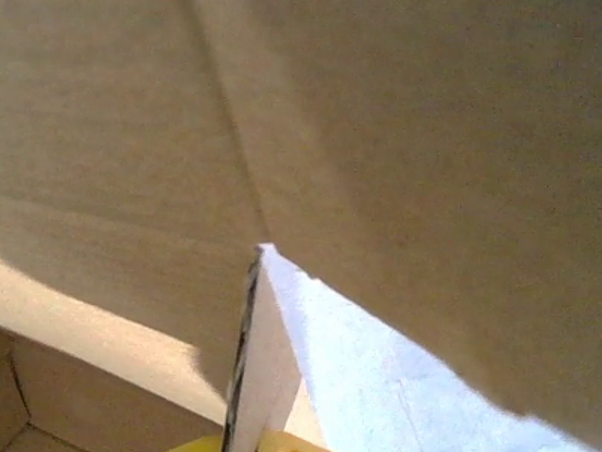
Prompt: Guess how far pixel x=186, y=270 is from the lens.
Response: 78 mm

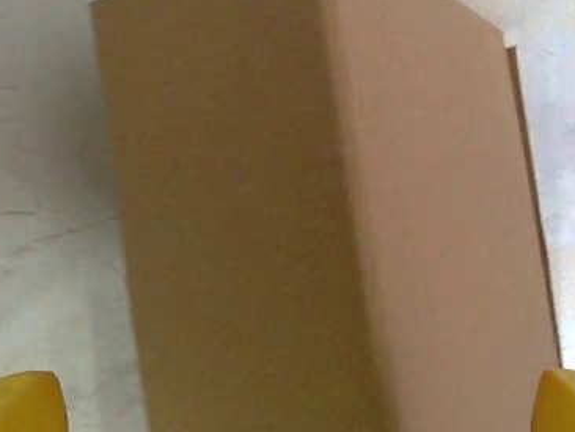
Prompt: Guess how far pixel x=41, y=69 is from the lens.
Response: 130 mm

